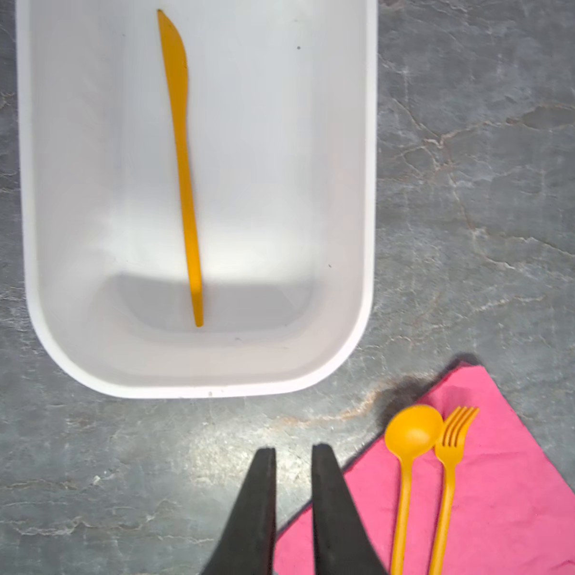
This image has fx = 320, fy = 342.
Swinging the camera left or right: which one points it more away from the pink paper napkin at x=523, y=525? Format: JSON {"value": "left"}
Would tapping the pink paper napkin at x=523, y=525 from the right move it closer to the middle of the image? Format: JSON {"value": "yes"}
From the camera's view, to sweep the fork at x=449, y=448 away from the gripper, do you sweep to the right? Format: JSON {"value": "yes"}
